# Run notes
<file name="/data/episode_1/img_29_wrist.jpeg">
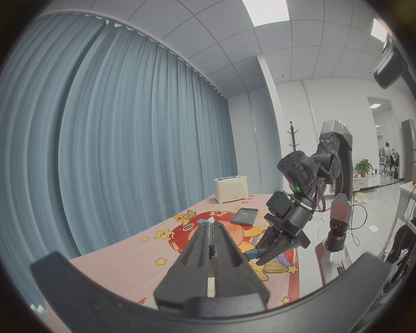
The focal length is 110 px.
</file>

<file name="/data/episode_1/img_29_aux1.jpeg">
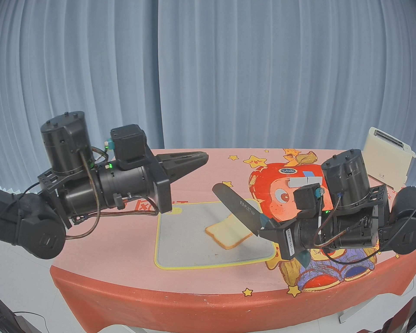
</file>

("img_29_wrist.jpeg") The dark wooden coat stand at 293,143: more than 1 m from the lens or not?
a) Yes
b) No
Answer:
a
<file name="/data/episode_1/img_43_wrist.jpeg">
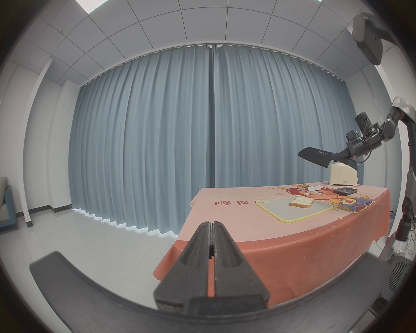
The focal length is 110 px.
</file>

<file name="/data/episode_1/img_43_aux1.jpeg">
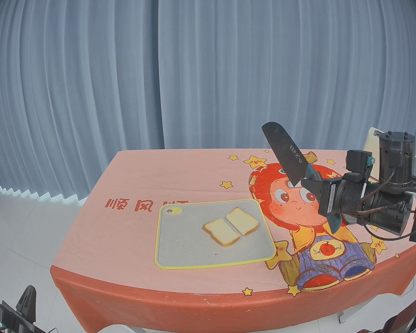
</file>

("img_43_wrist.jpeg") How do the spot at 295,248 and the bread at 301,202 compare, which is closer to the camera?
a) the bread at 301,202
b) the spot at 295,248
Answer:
b
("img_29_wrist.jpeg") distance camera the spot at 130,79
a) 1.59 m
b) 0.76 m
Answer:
b
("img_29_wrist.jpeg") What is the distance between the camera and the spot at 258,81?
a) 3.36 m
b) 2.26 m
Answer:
b
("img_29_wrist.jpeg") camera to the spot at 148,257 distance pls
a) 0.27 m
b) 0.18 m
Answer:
a
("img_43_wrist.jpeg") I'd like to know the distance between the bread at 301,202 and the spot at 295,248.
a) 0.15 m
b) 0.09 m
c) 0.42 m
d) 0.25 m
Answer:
d
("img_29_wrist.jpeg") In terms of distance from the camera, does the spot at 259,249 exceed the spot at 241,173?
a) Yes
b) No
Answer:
b
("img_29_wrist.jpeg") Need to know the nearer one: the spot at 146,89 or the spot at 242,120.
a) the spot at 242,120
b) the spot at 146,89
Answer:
b
